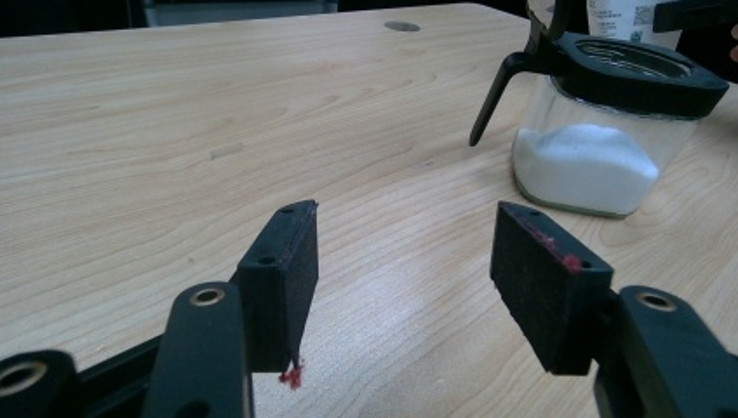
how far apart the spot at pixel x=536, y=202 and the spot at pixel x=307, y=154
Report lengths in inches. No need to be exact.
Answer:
6 in
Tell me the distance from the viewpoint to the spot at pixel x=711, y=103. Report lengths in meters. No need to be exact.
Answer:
0.18 m
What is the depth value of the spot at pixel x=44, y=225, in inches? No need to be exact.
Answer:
7 in
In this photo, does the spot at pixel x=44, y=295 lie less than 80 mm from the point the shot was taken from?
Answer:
no
